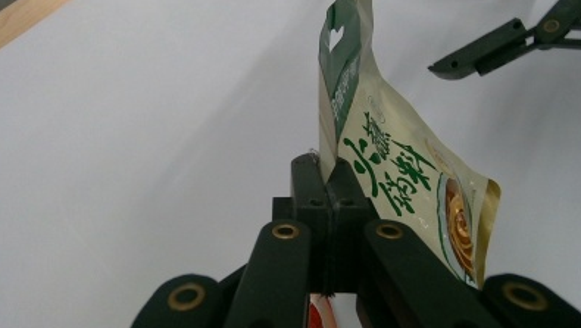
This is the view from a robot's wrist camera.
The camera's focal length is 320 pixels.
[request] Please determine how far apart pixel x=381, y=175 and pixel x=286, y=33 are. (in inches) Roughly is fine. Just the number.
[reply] 8
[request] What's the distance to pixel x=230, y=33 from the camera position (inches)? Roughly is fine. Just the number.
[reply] 11
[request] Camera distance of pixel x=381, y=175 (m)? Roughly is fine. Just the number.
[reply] 0.13
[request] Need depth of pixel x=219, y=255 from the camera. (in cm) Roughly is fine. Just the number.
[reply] 20
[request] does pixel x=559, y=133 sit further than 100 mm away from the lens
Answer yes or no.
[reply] yes
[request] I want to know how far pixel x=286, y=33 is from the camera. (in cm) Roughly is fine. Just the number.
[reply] 29
